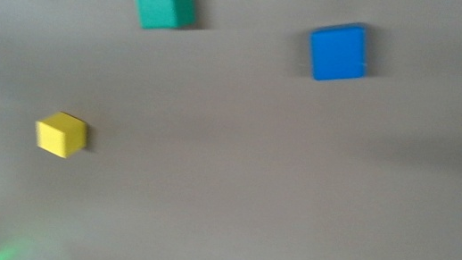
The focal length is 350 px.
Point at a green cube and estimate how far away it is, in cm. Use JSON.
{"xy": [164, 4], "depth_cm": 38.1}
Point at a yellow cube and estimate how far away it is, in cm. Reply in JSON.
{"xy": [61, 133], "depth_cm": 52.9}
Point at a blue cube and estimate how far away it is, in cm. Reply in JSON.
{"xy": [338, 52], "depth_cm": 34.8}
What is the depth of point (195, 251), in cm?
61.6
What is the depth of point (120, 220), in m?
0.648
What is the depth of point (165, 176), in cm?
56.1
